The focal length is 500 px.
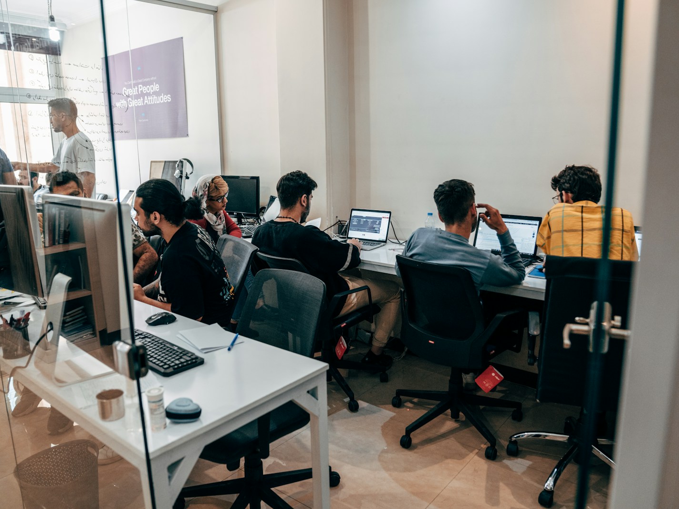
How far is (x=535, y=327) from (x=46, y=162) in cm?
187

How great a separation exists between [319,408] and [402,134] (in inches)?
93.7

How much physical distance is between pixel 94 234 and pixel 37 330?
1.46 ft

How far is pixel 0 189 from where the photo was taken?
1.45 metres

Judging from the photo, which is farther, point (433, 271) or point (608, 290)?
point (433, 271)

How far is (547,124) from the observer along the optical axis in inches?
114

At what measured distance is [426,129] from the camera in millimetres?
3396

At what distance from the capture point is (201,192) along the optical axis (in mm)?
3276

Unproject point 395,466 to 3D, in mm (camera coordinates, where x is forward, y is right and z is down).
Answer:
(2217, 246, 931)

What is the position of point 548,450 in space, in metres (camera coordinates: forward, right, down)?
(2.32, 0.97, 0.90)

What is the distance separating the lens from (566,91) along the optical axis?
2.81m

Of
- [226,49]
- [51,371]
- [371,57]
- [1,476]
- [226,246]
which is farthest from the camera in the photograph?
[226,49]

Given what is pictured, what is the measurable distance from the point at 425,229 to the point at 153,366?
4.67ft

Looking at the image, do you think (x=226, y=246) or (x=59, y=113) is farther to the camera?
(x=226, y=246)

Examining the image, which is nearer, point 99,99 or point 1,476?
point 99,99

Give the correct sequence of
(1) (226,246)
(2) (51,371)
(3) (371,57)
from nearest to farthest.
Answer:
(2) (51,371)
(1) (226,246)
(3) (371,57)

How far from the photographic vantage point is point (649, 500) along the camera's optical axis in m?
0.71

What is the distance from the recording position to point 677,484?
692 millimetres

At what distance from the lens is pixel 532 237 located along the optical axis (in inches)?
114

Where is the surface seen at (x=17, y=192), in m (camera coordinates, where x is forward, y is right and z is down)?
(1.36, -0.87, -0.17)

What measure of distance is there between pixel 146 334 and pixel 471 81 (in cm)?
244

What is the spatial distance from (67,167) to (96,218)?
206 mm

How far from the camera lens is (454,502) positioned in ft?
6.46
